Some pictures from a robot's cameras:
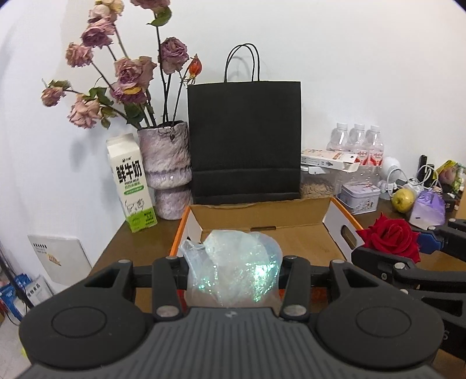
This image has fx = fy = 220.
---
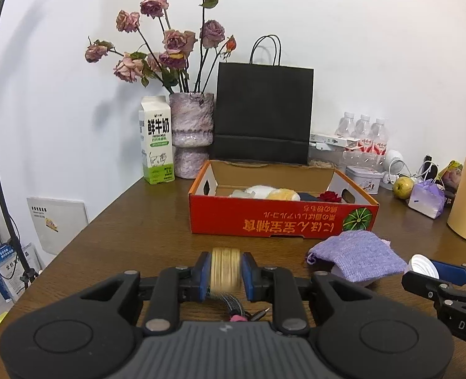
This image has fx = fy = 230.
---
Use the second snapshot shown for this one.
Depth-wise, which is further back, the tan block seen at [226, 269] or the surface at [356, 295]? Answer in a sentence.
Of the tan block seen at [226, 269] and the surface at [356, 295], the more distant from the viewpoint is the tan block seen at [226, 269].

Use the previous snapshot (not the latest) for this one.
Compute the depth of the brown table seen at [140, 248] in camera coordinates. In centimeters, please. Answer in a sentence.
Along the camera's viewing axis, the brown table seen at [140, 248] is 45.4 centimeters out.

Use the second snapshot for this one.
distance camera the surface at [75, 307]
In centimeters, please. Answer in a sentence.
The distance from the camera to the surface at [75, 307] is 5.5 centimeters.

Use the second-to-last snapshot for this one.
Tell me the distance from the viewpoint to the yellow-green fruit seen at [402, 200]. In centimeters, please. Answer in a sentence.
The yellow-green fruit seen at [402, 200] lies at roughly 47.3 centimeters from the camera.

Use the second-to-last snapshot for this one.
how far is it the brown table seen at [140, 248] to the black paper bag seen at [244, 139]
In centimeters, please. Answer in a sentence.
Going straight from the brown table seen at [140, 248] to the black paper bag seen at [244, 139] covers 34.3 centimeters.

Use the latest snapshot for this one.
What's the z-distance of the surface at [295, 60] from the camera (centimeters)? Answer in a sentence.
From the look of it, the surface at [295, 60] is 63.1 centimeters from the camera.

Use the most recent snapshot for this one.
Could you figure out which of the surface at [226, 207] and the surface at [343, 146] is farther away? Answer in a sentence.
Of the pair the surface at [226, 207] and the surface at [343, 146], the one farther out is the surface at [343, 146].

